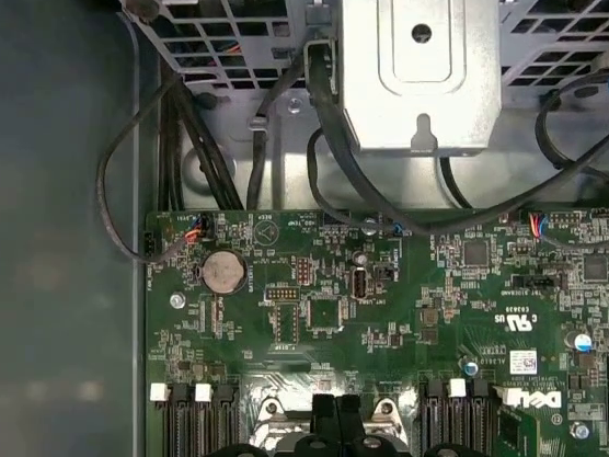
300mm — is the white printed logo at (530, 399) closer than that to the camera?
yes
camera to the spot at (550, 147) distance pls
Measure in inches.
7.8in
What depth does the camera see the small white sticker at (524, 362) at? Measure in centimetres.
20.5cm
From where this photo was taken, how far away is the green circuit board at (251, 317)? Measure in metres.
0.212m
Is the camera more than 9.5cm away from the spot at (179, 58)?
yes
